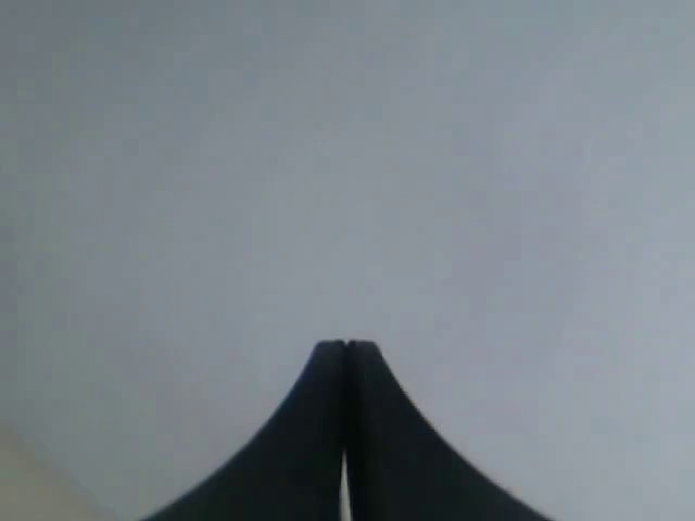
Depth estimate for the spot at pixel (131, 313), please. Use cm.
Approximately 48.0 cm.
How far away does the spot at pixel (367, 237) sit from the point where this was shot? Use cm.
Close to 42.9 cm.
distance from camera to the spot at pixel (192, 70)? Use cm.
Roughly 42.6 cm.
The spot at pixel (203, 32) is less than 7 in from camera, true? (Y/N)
N.
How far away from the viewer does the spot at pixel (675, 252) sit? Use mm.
It's about 391 mm away.
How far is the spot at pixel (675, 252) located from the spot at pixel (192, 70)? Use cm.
That's roughly 39.0 cm.
